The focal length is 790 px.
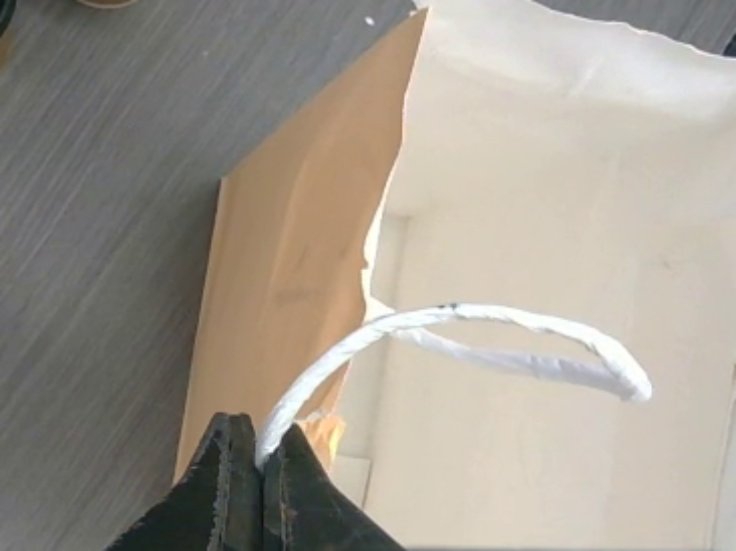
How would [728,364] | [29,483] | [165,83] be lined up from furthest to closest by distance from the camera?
[165,83] → [29,483] → [728,364]

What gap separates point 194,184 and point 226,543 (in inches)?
14.15

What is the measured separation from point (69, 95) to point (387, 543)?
1.235 ft

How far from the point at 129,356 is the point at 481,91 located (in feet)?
0.846

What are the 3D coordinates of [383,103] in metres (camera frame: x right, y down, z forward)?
(0.003, -0.040, 0.188)

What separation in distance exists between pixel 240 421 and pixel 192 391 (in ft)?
0.879

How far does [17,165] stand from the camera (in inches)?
15.51

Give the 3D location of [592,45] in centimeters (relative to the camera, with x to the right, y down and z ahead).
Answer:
(5.4, -5.6, 20.6)

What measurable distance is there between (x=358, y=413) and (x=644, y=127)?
215 millimetres

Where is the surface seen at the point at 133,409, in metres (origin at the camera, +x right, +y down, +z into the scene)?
(-0.126, 0.071, 0.409)

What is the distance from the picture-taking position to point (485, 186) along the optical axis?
30.4 centimetres

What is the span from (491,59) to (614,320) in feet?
0.305

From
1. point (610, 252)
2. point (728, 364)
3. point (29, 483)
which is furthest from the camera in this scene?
point (29, 483)

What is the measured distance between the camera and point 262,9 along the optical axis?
44.0 centimetres

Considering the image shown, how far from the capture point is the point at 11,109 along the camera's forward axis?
1.293ft

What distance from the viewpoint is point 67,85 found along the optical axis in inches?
15.91

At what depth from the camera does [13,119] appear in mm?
394

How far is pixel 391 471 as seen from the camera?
38.0 centimetres

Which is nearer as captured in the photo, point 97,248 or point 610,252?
point 610,252

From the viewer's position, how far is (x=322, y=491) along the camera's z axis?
0.102 metres

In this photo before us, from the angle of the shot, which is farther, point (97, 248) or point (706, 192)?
point (97, 248)

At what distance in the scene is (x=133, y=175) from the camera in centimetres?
41.4

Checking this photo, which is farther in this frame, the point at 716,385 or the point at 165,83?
the point at 165,83
